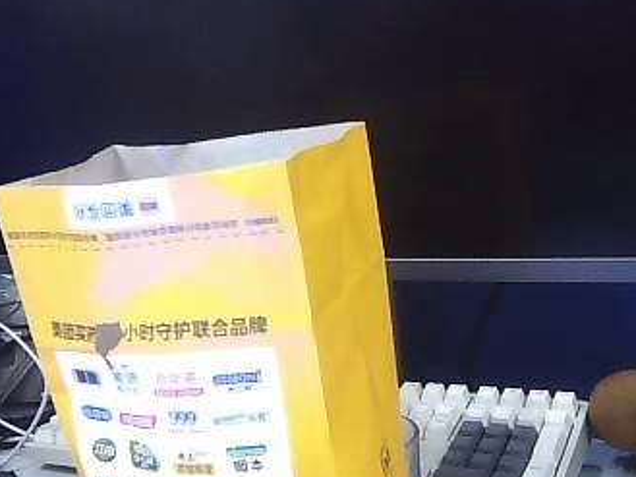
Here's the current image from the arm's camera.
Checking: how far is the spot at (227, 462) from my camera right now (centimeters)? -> Roughly 39.3 centimeters.
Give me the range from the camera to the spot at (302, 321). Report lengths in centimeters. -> Roughly 37.0 centimeters.
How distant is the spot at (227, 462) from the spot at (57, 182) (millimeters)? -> Roughly 156 millimeters.
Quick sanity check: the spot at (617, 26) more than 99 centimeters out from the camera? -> No.
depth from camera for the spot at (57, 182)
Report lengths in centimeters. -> Roughly 42.2 centimeters.
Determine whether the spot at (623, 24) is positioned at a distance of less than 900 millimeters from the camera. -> Yes.
